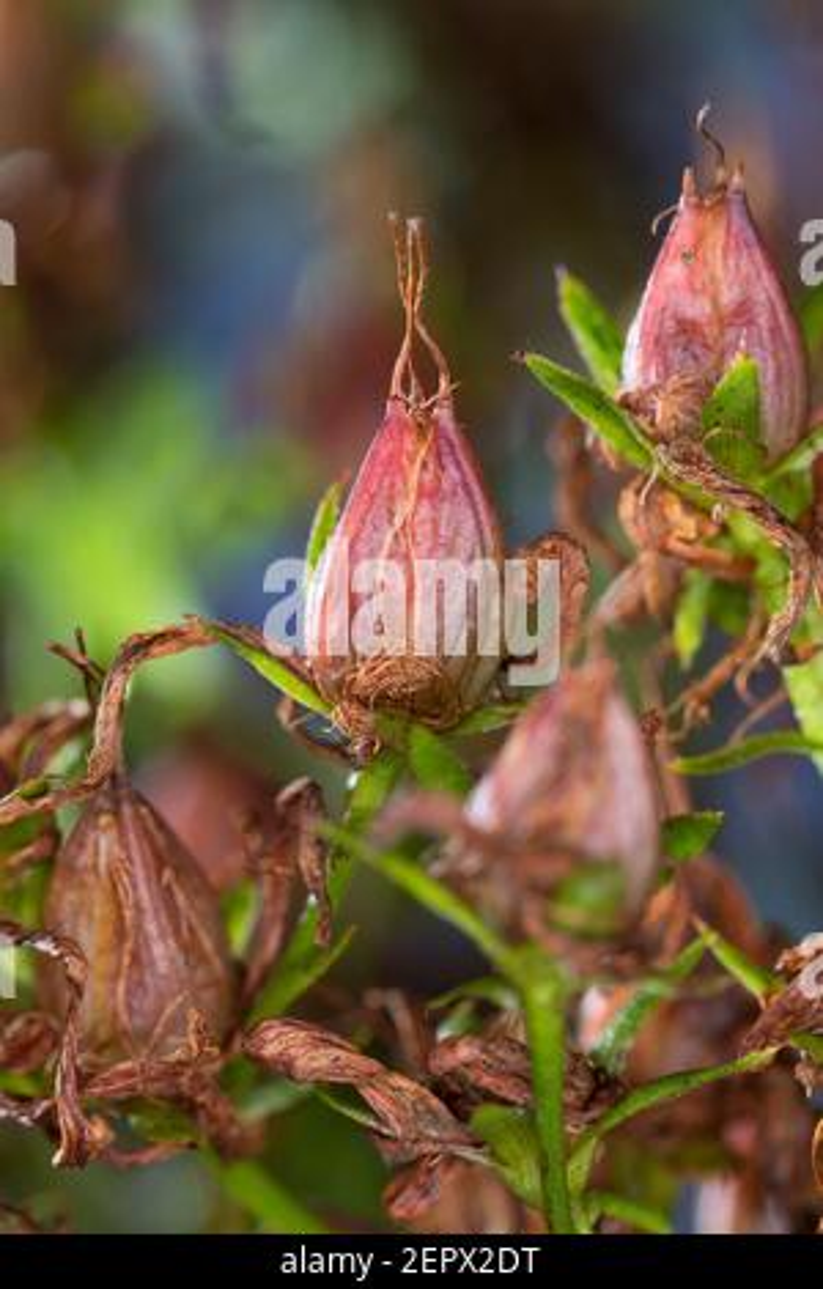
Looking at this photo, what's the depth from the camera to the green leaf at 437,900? 8.2 centimeters
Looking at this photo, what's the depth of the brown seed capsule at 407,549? 9.3 centimeters
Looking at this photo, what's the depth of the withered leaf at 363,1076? 9.5 centimeters
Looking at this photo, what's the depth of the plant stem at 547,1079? 8.9 centimeters
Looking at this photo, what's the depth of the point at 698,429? 9.7 centimeters
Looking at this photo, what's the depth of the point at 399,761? 9.5 centimeters
